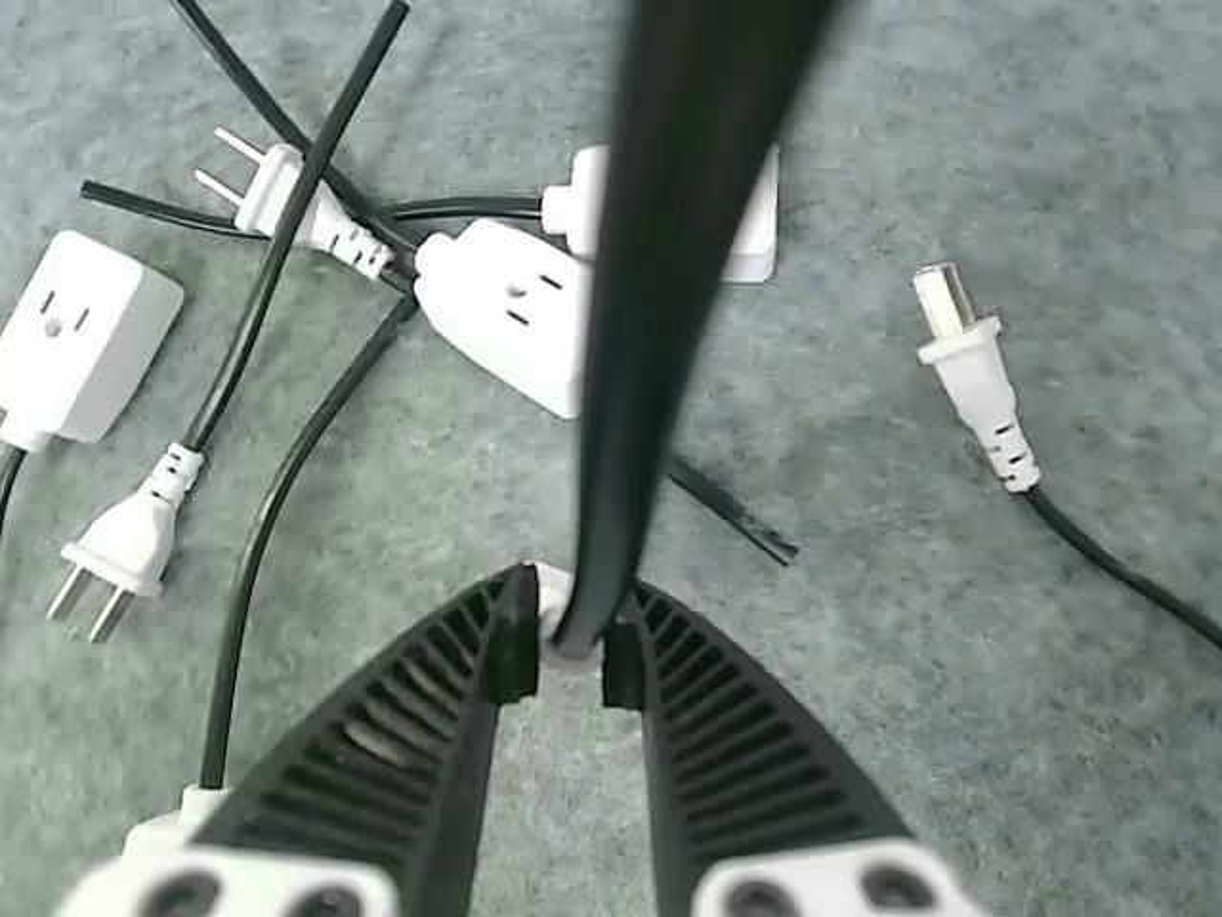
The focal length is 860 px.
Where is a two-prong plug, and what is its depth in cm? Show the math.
Pixel: (125, 549)
Opposite edges: (103, 512), (162, 575)
Span in pixels = √((162 − 103)² + (575 − 512)²) = 86 px
True span ≈ 2.1 cm
Distance = focal length × true span ÷ span in pixels = 860 × 2.1 ÷ 86 = 21.0 cm
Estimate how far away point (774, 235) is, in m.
0.20
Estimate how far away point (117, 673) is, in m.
0.22
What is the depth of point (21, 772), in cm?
22.1
